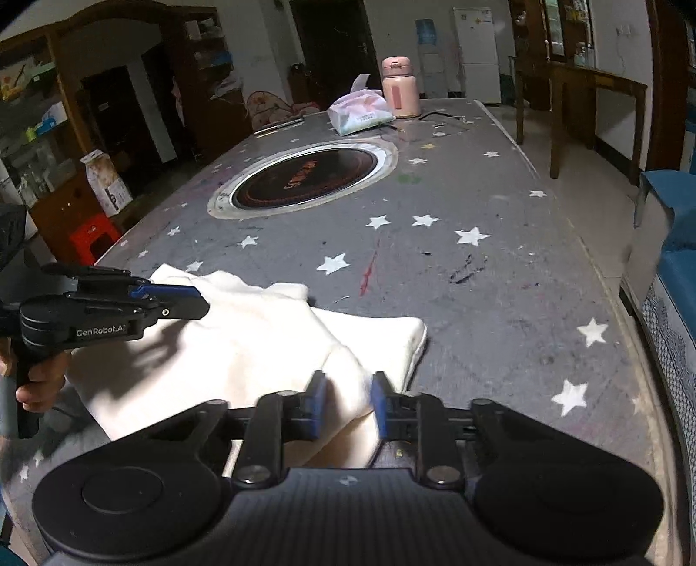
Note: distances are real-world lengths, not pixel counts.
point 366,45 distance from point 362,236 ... 4.76 meters
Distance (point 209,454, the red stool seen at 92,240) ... 2.16 meters
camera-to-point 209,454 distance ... 0.06 meters
